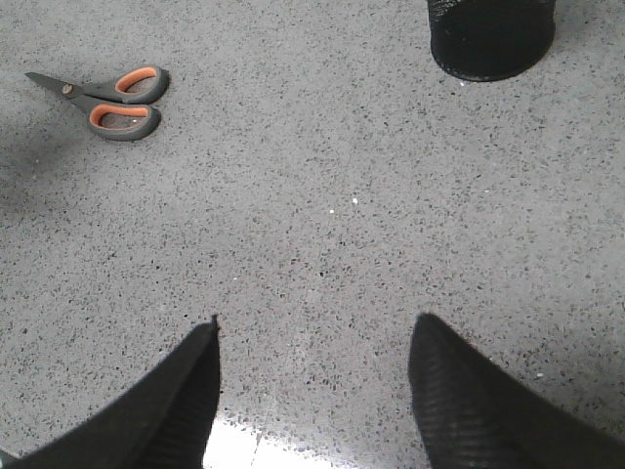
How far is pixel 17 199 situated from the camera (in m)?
0.43

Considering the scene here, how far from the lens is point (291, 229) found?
0.33 m

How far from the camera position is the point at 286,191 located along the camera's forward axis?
344mm

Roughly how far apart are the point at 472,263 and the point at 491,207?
0.124 feet

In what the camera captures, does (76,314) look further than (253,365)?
Yes

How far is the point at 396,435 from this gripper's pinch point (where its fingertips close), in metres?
0.17

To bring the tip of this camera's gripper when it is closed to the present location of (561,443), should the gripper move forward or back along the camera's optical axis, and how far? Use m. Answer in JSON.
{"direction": "back", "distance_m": 0.053}

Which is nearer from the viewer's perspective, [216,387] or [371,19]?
[216,387]

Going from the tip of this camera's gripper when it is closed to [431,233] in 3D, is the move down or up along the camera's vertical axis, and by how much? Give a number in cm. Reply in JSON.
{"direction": "up", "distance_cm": 2.6}

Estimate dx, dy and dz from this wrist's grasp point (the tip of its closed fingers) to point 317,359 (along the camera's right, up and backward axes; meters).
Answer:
(0.000, -0.049, -0.169)

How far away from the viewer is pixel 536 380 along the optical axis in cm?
24.7

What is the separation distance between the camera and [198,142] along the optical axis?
0.39 m

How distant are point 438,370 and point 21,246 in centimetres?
41.2

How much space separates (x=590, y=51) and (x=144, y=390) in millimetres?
344

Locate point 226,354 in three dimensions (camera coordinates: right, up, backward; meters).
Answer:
(-0.058, -0.083, -0.306)

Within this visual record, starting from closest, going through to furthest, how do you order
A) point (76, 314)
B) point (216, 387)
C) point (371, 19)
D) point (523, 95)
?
point (216, 387) < point (523, 95) < point (76, 314) < point (371, 19)

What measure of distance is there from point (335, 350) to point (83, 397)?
0.18 m

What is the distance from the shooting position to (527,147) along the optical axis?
302mm

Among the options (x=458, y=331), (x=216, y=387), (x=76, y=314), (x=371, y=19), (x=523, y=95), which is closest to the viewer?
(x=216, y=387)

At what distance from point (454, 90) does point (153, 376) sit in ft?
1.00

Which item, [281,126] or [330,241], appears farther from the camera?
[281,126]

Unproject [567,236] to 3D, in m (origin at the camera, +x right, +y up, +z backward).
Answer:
(0.142, -0.007, -0.272)

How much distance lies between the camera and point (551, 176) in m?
0.29

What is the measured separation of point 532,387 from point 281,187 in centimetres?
20.2

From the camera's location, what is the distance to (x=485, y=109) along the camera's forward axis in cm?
32.2

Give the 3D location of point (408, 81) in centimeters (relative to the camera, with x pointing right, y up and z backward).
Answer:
(6.8, 10.4, -35.1)

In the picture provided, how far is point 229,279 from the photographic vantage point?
12.91 inches
